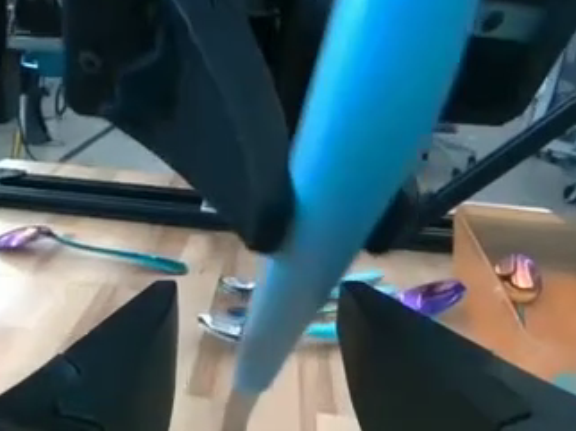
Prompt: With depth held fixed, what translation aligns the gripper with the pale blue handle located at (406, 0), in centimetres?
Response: right 1.2 centimetres / up 5.5 centimetres

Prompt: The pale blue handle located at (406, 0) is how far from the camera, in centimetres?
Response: 6.4 centimetres

